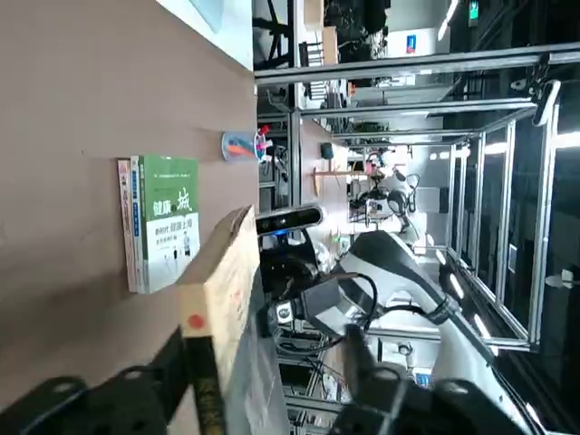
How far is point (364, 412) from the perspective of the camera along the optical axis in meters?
0.080

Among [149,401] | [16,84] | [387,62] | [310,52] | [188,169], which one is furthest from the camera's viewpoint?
[310,52]

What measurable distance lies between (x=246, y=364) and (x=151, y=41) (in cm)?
70.1

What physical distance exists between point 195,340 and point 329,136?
2.735 meters

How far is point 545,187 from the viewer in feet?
5.255

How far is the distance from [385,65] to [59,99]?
89.7cm

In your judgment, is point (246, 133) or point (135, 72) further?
point (246, 133)

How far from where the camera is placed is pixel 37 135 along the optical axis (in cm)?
44.8

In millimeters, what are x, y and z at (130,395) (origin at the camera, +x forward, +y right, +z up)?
(93, -43, -46)

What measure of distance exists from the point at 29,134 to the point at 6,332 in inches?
9.57

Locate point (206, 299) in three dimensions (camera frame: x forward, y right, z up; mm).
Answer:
(114, -28, -25)

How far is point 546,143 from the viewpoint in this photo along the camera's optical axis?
5.195 feet

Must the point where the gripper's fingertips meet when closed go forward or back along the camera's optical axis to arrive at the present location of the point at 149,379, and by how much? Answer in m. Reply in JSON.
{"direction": "back", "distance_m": 0.054}

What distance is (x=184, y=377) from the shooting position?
0.125m

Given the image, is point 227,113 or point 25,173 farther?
point 227,113

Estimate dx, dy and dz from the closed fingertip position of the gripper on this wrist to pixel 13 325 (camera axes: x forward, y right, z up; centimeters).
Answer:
(26.8, -33.1, -7.5)

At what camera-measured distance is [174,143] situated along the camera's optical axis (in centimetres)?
74.3

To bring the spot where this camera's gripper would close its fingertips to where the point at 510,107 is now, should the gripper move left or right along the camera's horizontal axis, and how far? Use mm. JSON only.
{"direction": "right", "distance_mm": 1036}

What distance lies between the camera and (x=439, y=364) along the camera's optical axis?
0.632 meters

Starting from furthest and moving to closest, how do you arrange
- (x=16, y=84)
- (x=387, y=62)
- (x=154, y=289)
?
(x=387, y=62), (x=154, y=289), (x=16, y=84)

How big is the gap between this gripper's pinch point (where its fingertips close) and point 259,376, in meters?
0.030

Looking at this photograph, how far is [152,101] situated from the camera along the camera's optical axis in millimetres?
671

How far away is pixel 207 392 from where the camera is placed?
0.116 m

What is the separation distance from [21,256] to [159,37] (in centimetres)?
48.9

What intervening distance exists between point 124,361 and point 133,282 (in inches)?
5.43

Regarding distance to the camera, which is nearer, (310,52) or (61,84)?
(61,84)

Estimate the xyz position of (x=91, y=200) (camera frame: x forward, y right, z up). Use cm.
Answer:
(53.7, -30.7, 3.4)
